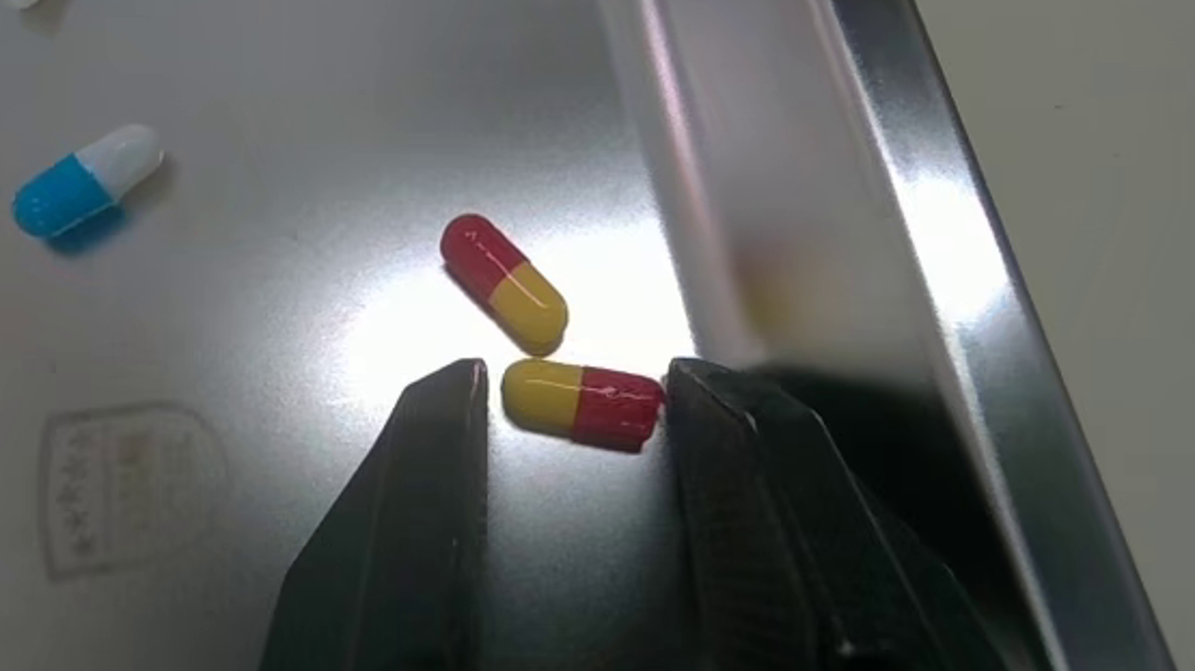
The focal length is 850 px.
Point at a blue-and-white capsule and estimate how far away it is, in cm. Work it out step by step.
Pixel: (95, 175)
Edges: (16, 221), (158, 144)
Apparent size = √((158 - 16)² + (221 - 144)²) = 162 px
Actual size ≈ 2.1 cm
Depth = focal length · actual size / apparent size = 850 · 2.1 / 162 = 11.0 cm
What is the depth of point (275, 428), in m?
0.109
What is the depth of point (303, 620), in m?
0.062
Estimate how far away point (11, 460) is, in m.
0.110
